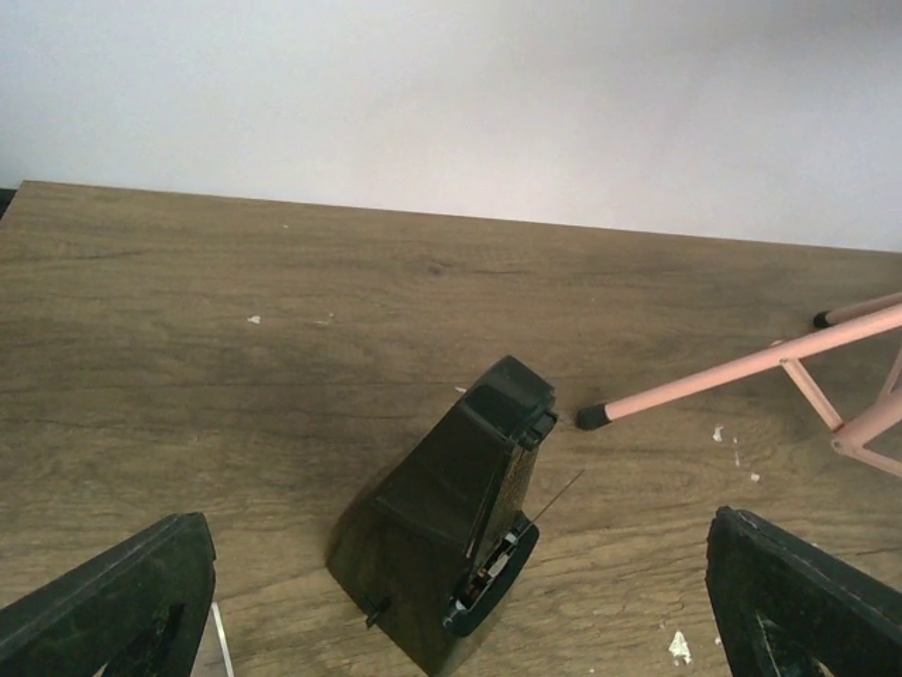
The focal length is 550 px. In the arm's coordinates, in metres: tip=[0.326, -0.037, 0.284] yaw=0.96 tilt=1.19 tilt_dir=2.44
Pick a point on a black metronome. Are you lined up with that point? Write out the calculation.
Black metronome: at (430, 546)
Where the gripper would land, going straight down: below the image
Error right in the image ≈ 0.021 m
Error up in the image ≈ 0.066 m
Image right, in the arm's axes = (cos(yaw), sin(yaw)) = (cos(0.96), sin(0.96)) = (0.574, 0.819)
Image up, in the arm's axes = (-sin(yaw), cos(yaw)) = (-0.819, 0.574)
Move = error right × image right + error up × image up = 0.021 × (0.574, 0.819) + 0.066 × (-0.819, 0.574) = (-0.042, 0.055) m
New position = tip + move = (0.326, -0.037) + (-0.042, 0.055) = (0.284, 0.018) m
Length of the move = √((-0.042)² + 0.055²) = 0.069 m
Lined up (within 0.02 m)? 0.069 ≥ 0.02, so no
